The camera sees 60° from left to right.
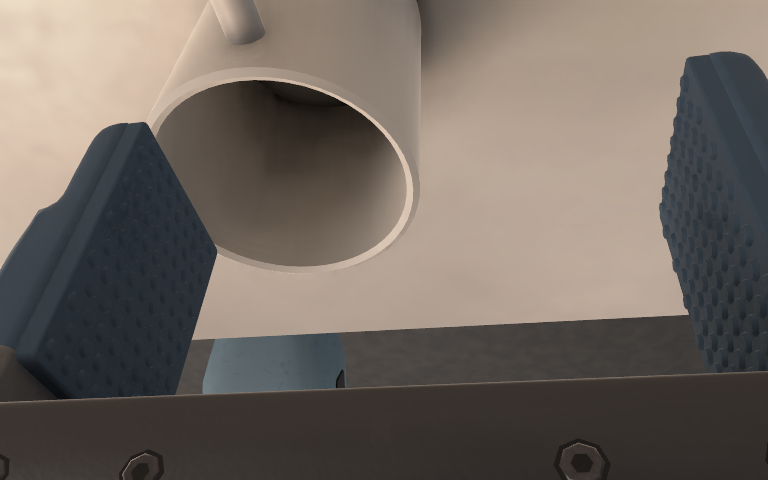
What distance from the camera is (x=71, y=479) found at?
0.225 ft

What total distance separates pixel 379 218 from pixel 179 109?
0.076 metres

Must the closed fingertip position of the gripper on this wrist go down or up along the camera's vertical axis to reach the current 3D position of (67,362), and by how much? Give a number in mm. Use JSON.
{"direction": "down", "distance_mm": 32}

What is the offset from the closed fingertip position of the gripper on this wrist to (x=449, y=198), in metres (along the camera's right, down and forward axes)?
(0.028, -0.007, 0.208)

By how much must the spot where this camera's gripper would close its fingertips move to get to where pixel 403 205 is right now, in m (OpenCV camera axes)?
(0.001, 0.003, 0.081)

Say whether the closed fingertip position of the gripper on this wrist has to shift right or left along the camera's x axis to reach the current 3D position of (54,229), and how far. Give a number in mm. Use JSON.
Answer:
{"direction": "left", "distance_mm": 58}

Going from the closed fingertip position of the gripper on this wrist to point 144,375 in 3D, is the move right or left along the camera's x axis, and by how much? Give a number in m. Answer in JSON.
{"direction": "left", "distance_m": 0.048}

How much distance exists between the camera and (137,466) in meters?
0.068

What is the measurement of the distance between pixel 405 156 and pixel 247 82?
115 millimetres

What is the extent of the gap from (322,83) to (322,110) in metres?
0.117

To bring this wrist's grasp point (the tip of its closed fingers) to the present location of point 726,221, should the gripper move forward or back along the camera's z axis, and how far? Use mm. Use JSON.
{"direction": "back", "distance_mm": 35}

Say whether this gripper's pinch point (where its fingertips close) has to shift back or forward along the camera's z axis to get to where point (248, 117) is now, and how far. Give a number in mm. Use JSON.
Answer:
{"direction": "forward", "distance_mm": 140}

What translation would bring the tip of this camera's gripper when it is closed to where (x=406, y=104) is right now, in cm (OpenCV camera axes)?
(0.1, -2.7, 7.1)

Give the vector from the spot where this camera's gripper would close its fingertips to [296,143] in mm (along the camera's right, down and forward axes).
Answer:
(-42, -26, 146)

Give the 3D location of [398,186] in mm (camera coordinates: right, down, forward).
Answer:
(5, -18, 227)

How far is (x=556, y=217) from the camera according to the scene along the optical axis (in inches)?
13.54

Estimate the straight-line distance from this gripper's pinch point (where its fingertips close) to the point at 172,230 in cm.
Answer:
4.8

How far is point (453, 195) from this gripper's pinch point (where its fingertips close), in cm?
20.8

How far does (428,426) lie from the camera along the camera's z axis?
6.5 centimetres

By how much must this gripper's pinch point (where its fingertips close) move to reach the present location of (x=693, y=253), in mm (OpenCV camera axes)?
(47, 16, -18)
